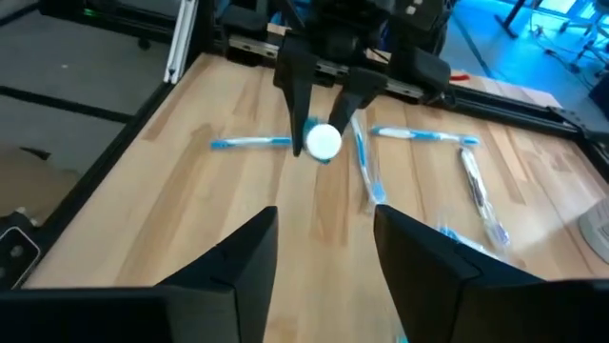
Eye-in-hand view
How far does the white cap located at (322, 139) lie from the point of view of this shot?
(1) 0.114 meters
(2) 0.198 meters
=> 2
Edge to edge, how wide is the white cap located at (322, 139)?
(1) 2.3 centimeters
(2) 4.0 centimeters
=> 1
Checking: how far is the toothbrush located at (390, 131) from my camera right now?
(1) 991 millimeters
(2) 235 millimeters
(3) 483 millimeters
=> 3
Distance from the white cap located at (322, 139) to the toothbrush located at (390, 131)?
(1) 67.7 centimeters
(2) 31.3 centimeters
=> 2
